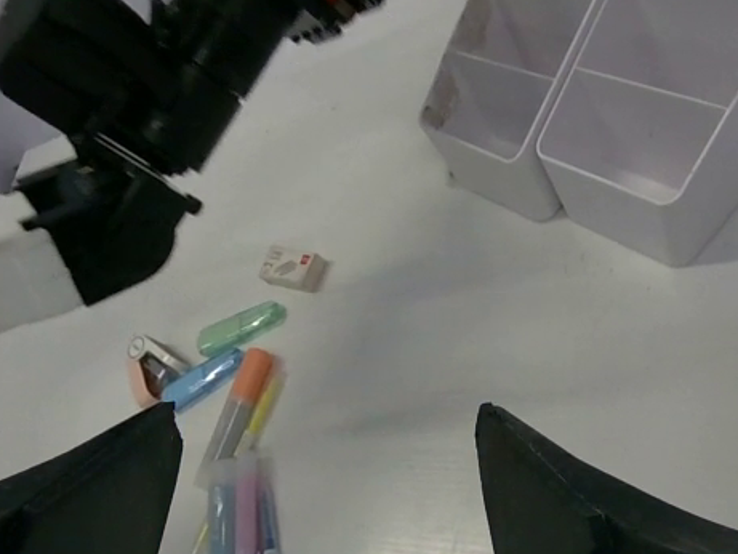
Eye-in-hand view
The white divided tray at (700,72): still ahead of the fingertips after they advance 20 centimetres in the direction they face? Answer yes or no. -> yes
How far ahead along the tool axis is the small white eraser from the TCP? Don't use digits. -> thirty centimetres
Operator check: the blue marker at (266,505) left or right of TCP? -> left
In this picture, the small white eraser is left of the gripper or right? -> left
